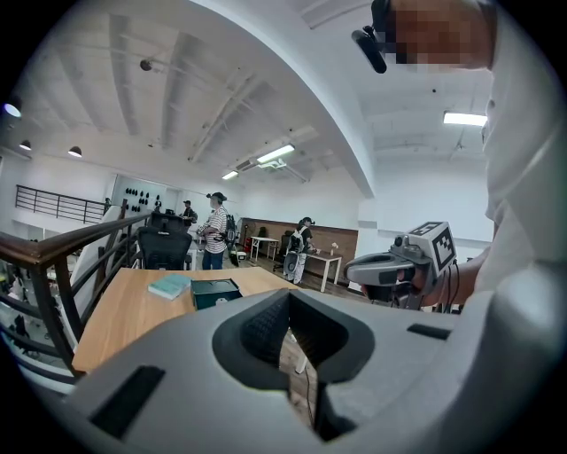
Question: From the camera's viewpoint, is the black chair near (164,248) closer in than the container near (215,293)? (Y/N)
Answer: N

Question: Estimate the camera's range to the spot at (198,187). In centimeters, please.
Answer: 512.3 cm

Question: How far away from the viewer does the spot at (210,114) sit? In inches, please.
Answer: 94.6 in

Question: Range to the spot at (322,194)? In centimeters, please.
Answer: 370.1 cm

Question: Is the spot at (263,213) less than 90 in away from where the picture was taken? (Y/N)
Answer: N

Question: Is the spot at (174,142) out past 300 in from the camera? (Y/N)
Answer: N

